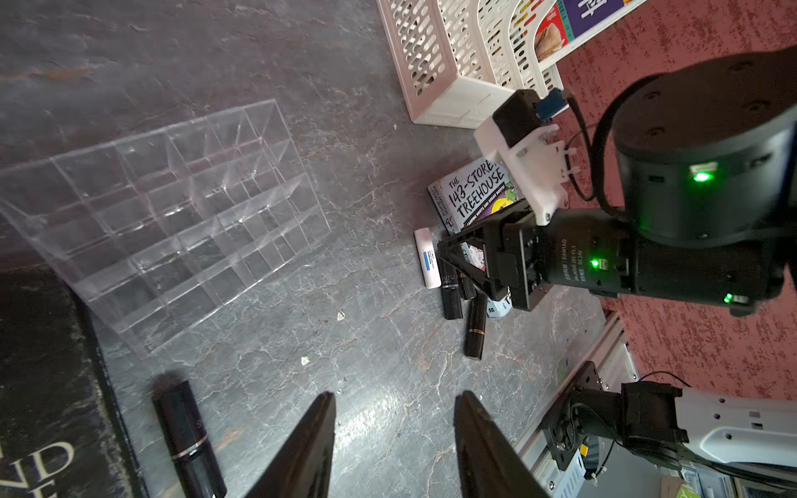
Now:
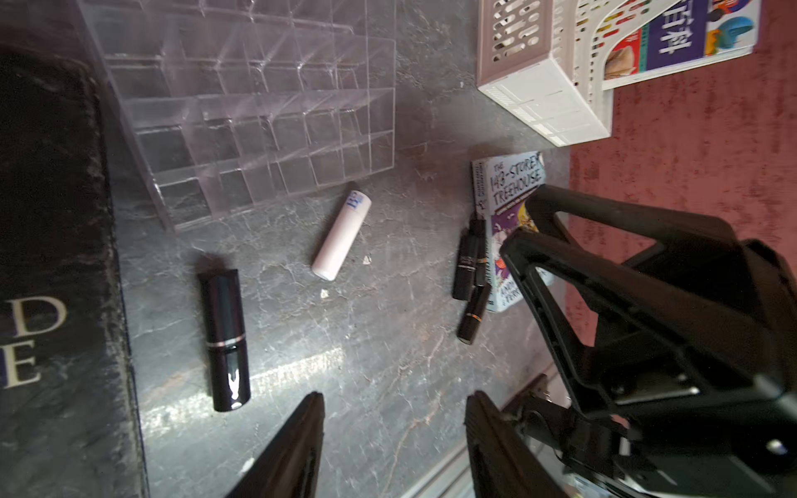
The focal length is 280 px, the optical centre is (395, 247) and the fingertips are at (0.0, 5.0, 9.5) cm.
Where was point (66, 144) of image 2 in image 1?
[52, 323]
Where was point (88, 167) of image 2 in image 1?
[71, 333]
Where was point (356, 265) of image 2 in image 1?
[330, 324]
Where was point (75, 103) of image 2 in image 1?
[54, 292]
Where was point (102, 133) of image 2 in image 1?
[78, 304]
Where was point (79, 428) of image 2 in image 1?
out of view
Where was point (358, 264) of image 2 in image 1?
[332, 323]
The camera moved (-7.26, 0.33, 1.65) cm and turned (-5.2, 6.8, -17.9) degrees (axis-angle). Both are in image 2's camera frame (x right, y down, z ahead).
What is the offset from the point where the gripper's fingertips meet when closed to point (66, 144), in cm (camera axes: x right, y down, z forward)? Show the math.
In image 1: (52, 323)
Lens distortion: small
With the camera's turn undone = (52, 323) rotated by (5.2, -6.8, 17.9) degrees = (-49, 175)
Disparity in x = -49 − 66 = -115 px
Pixels from centre = -49 − 395 = -444 px
Depth = (focal length × move right − pixels from centre × move ahead) ÷ disparity = (280 × (-7.26) − (-444) × 1.65) ÷ (-115) = (-2032.8 − (-732.6)) ÷ (-115) = -1300.2 ÷ (-115) = 11.3 cm
Right of the camera ≈ -13.3 cm
Down from the camera ≈ -3.9 cm
From the fingertips = (right, down, depth) − fingertips = (-13.3, -3.9, 11.3) − (0.0, 5.0, 9.5) = (-13.3, -8.9, 1.8) cm
Between the fingers? no
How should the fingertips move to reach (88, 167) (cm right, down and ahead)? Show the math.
In image 1: (71, 333)
Lens distortion: small
With the camera's turn undone = (71, 333) rotated by (5.2, -6.8, 17.9) degrees = (-25, 193)
Disparity in x = -25 − 88 = -113 px
Pixels from centre = -25 − 395 = -420 px
Depth = (focal length × move right − pixels from centre × move ahead) ÷ disparity = (280 × (-7.26) − (-420) × 1.65) ÷ (-113) = (-2032.8 − (-693)) ÷ (-113) = -1339.8 ÷ (-113) = 11.9 cm
Right of the camera ≈ -13.1 cm
Down from the camera ≈ -3.2 cm
From the fingertips = (right, down, depth) − fingertips = (-13.1, -3.2, 11.9) − (0.0, 5.0, 9.5) = (-13.1, -8.2, 2.4) cm
Between the fingers? no
